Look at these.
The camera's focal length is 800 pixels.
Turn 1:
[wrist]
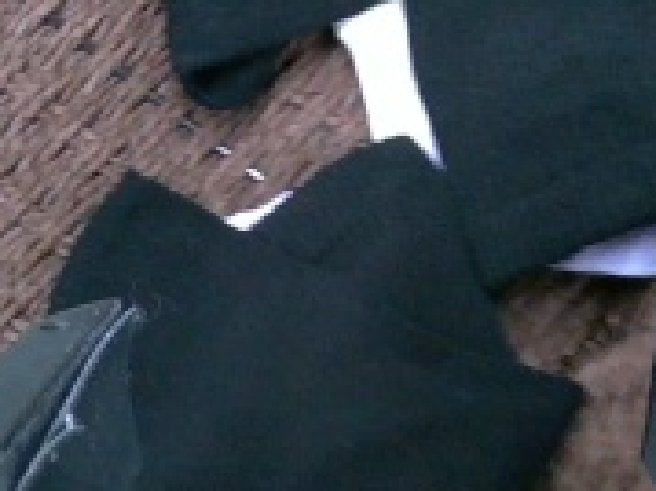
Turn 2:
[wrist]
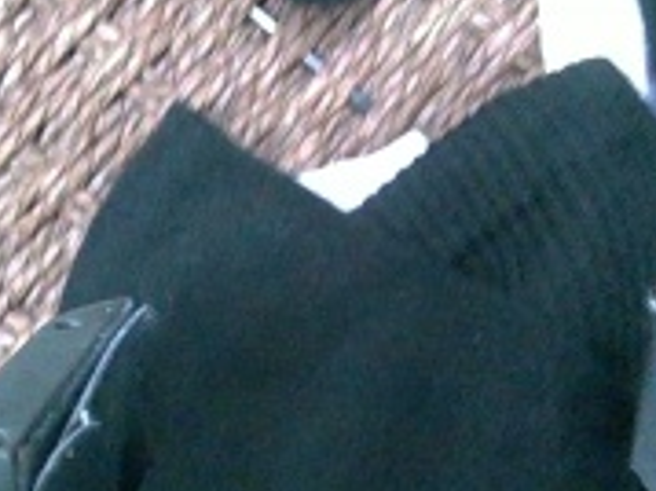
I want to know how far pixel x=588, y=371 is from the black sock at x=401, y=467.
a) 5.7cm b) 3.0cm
b
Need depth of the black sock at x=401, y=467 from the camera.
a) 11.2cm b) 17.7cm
a
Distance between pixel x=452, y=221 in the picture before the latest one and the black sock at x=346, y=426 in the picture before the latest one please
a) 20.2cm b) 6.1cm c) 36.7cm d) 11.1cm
b
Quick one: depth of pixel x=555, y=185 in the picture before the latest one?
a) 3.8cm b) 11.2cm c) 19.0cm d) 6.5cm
c
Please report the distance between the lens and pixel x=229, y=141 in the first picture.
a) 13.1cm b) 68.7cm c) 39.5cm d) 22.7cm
d
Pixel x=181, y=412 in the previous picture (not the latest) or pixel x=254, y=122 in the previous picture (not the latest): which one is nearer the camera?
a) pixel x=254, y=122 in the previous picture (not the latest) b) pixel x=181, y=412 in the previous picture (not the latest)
b
